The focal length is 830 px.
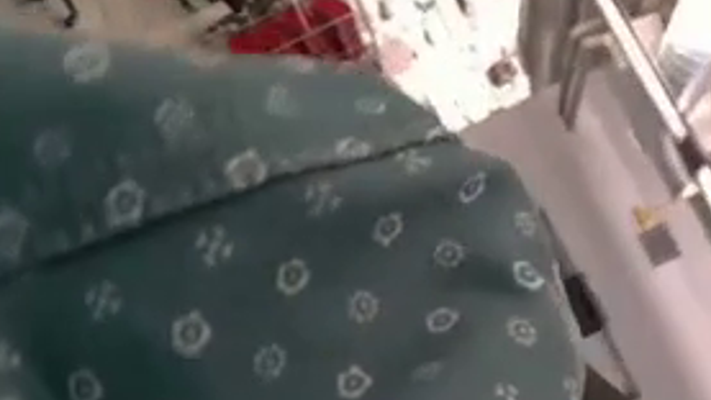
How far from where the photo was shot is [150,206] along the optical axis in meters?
0.09

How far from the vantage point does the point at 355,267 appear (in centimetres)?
8.9

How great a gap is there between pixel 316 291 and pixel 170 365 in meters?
0.02

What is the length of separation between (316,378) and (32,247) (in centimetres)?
3.2

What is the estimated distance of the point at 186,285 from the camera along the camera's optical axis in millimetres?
86

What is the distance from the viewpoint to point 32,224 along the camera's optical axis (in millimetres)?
88

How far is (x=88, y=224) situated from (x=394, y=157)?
0.107ft

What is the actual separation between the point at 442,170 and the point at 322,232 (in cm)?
1.6

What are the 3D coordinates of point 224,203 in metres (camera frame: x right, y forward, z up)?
(-0.013, 0.088, -0.001)

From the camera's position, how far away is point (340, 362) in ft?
0.28

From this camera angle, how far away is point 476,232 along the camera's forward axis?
91 millimetres

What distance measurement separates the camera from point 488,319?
0.09 meters

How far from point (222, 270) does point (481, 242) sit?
1.09 inches

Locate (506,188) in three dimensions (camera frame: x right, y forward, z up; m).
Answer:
(0.018, 0.095, 0.001)

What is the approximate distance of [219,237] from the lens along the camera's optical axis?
3.46 inches

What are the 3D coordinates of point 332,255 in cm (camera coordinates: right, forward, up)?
(-0.2, 8.9, -0.6)

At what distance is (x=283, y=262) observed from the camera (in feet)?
0.29

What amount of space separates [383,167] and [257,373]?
26 mm
